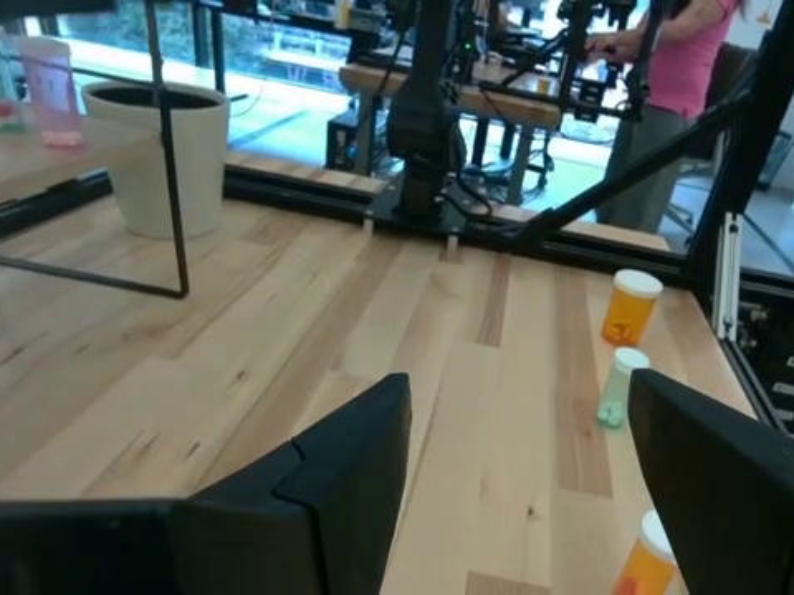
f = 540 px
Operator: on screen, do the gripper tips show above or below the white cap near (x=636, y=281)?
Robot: Below.
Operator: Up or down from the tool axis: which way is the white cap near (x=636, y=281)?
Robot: Down.
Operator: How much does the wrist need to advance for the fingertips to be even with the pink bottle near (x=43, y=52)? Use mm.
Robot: Approx. 251 millimeters.
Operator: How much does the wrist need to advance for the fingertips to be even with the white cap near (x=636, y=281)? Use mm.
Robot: Approx. 394 millimeters.
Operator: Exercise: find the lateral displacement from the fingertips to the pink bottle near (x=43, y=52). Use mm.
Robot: Left by 266 millimeters.
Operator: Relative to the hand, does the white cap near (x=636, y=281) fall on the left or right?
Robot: Right.
